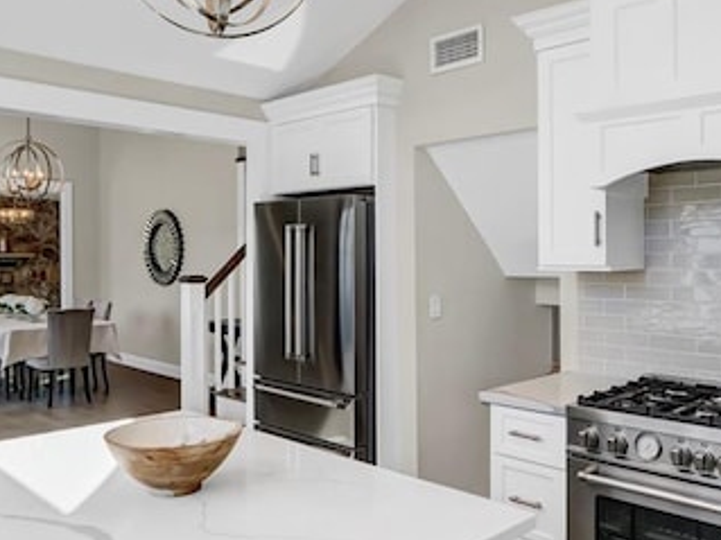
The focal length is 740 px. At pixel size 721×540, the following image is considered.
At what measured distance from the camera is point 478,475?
4.27 metres

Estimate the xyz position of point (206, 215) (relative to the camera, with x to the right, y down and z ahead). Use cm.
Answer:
(-170, -62, 847)

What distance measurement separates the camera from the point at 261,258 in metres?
4.46

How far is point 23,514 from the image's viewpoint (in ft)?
5.51

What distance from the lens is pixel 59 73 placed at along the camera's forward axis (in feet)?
12.9

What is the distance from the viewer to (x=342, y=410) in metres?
4.03

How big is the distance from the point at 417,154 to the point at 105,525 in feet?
9.09

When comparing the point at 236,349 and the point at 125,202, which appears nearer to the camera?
the point at 236,349

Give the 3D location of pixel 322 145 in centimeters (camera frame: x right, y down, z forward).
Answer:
(-21, -73, 431)

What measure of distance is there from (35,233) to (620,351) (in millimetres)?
10182

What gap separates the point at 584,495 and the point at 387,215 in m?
1.92

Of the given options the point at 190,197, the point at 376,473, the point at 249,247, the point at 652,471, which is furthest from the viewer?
the point at 190,197

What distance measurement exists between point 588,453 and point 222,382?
3.69 metres

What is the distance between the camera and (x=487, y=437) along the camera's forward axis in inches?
171

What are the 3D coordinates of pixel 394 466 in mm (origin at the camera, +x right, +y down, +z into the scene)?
(198, 1072, 4041)

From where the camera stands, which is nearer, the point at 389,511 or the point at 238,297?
the point at 389,511

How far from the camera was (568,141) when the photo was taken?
296 centimetres

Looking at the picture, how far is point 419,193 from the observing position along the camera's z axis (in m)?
3.98

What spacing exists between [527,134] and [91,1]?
85.8 inches

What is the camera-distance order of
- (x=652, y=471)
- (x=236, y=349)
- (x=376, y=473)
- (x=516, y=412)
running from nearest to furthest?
(x=376, y=473) → (x=652, y=471) → (x=516, y=412) → (x=236, y=349)

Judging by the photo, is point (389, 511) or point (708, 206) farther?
point (708, 206)

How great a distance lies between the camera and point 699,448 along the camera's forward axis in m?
2.28

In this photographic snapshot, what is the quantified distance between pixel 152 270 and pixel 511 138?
6664 millimetres
